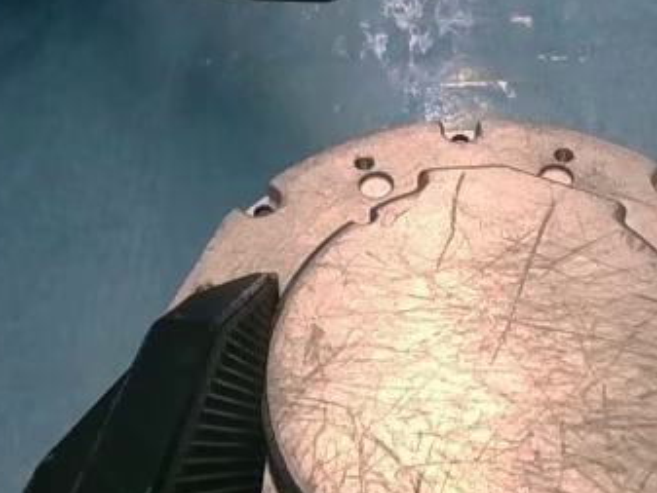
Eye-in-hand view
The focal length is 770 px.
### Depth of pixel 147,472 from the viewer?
0.067 meters.

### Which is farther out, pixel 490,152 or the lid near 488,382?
Pixel 490,152.

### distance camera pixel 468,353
0.089 meters.

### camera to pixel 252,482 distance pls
0.085 meters.

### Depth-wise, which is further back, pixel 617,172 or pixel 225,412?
Pixel 617,172.

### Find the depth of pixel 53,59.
0.199 meters.

